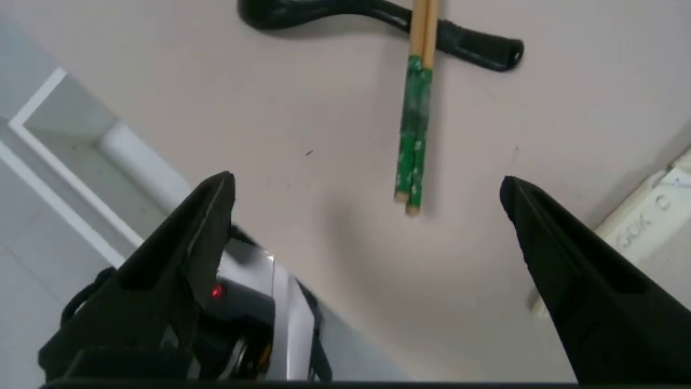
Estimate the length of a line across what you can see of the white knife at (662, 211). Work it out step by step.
True span ~ 2.9 cm
Edge pixels: (639, 187), (679, 228)
Span in the image = sqrt((679 - 639)**2 + (228 - 187)**2) = 57 px
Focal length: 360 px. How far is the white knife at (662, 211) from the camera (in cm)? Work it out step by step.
Depth = focal length * true span / span in the image = 360 * 2.9 / 57 = 18.3 cm
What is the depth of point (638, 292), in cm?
8.1
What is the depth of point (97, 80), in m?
0.228
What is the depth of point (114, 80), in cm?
22.7
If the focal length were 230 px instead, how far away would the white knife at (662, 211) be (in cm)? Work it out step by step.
Depth = focal length * true span / span in the image = 230 * 2.9 / 57 = 11.7 cm
